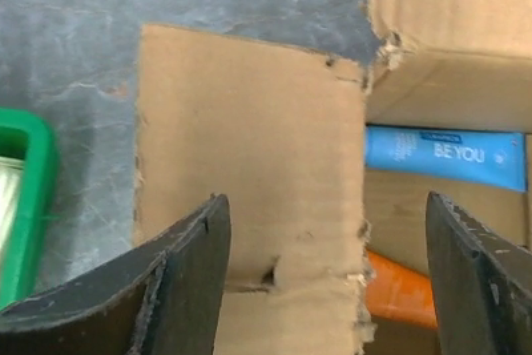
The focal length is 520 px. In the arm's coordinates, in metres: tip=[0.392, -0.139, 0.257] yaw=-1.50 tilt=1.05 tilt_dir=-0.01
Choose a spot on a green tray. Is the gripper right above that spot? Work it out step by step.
Green tray: at (0, 141)
Spot straight below the gripper: (305, 217)
Error right in the picture ≈ -0.181 m
Error up in the picture ≈ 0.052 m
Picture right, in the arm's axes = (cos(yaw), sin(yaw)) = (cos(-1.50), sin(-1.50)) = (0.071, -0.997)
Picture up, in the arm's axes = (-sin(yaw), cos(yaw)) = (0.997, 0.071)
Move = error right * picture right + error up * picture up = -0.181 * (0.071, -0.997) + 0.052 * (0.997, 0.071) = (0.039, 0.184) m
Goal = tip + move = (0.392, -0.139) + (0.039, 0.184) = (0.431, 0.045) m
Length of the move = sqrt(0.039^2 + 0.184^2) = 0.188 m
Lined up (within 0.02 m)? 0.188 >= 0.02, so no
